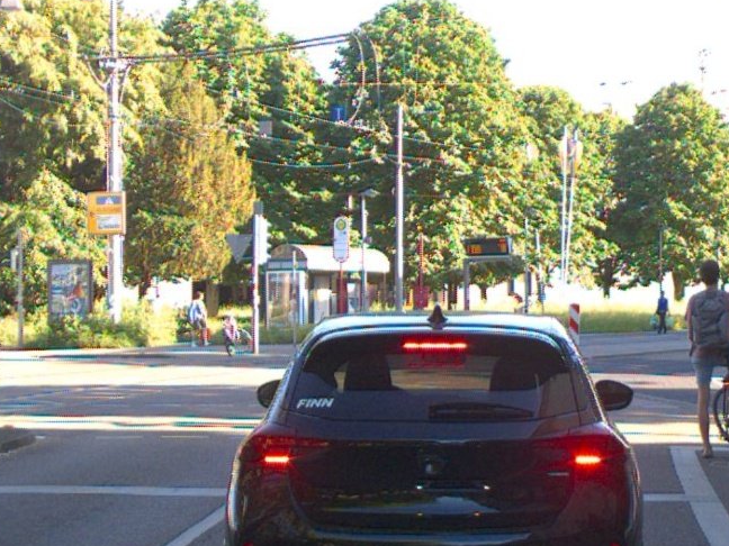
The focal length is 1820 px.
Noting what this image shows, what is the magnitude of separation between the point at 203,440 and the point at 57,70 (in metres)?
42.4

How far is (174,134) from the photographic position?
64.2 m

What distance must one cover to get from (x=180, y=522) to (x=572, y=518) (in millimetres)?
5867

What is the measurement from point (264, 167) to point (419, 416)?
228ft

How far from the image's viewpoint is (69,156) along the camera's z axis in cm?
5977

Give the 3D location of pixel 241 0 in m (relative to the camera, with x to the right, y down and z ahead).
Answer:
(-5.16, -10.97, 77.56)

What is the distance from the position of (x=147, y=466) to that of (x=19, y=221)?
44.9m

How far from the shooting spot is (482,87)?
75.3 metres

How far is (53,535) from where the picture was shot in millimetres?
11724

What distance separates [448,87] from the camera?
75726 mm

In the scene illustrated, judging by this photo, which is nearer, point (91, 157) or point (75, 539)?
point (75, 539)

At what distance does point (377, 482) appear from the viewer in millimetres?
6903

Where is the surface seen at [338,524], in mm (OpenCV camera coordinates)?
(-100, 923, 7020)

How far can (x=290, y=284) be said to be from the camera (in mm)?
59529

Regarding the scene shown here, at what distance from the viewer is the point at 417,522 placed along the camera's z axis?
6876 millimetres

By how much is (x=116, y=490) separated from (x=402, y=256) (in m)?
62.2

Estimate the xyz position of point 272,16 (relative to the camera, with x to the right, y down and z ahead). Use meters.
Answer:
(-3.88, -10.52, 78.65)

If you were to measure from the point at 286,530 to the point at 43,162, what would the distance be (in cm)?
5507

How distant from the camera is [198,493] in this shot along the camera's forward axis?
46.3ft
